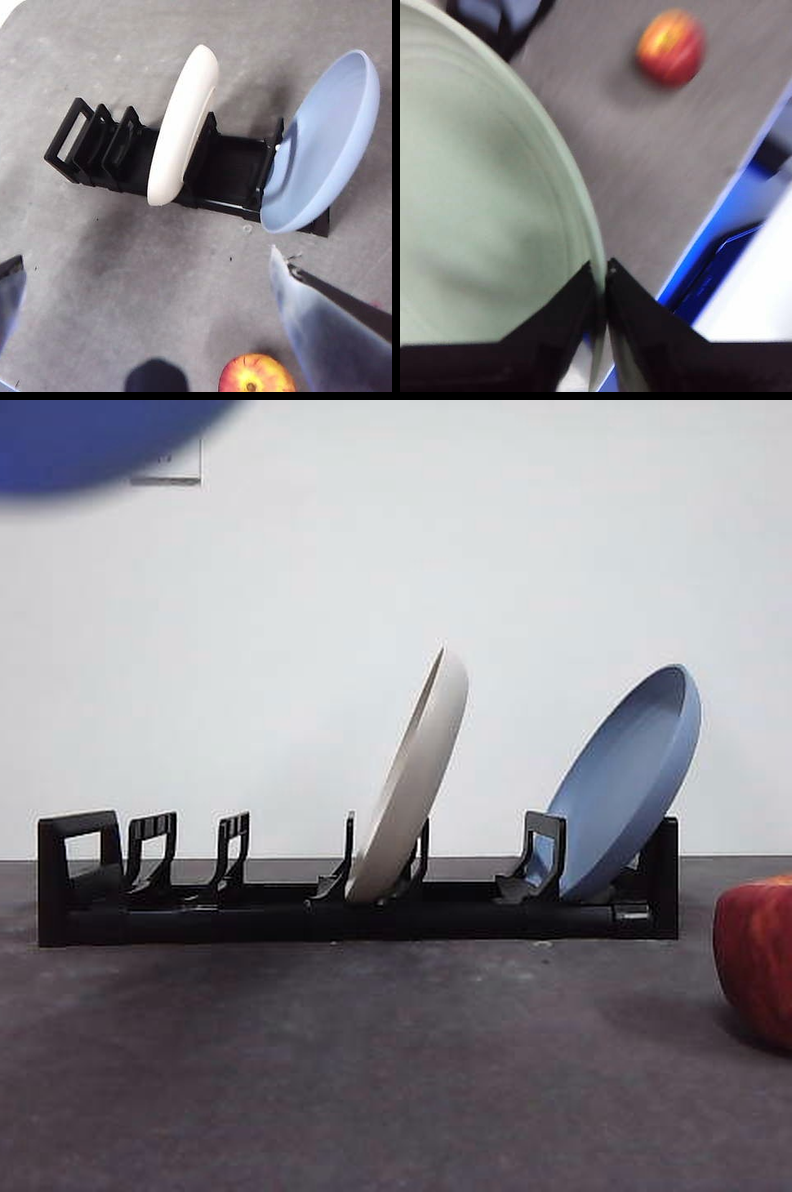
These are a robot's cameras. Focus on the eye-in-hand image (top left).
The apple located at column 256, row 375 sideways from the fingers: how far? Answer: right: 9.8cm
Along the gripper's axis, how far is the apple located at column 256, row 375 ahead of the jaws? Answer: 14.3cm
